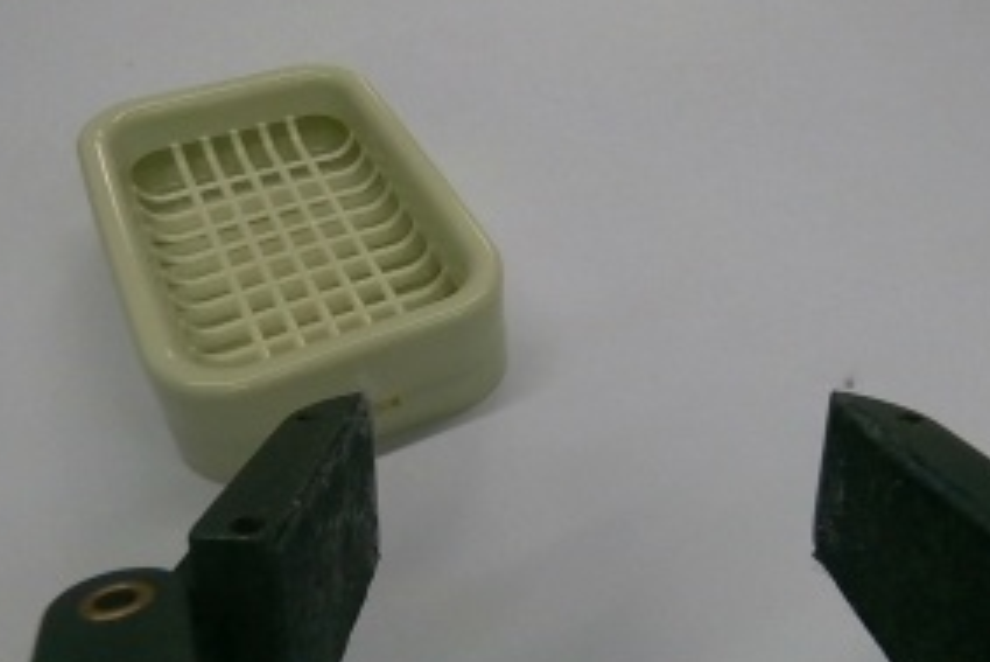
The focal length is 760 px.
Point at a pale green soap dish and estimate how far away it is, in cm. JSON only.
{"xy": [302, 253], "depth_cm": 20.6}
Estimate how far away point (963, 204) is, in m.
0.262
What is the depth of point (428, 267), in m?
0.204
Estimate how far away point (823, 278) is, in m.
0.235
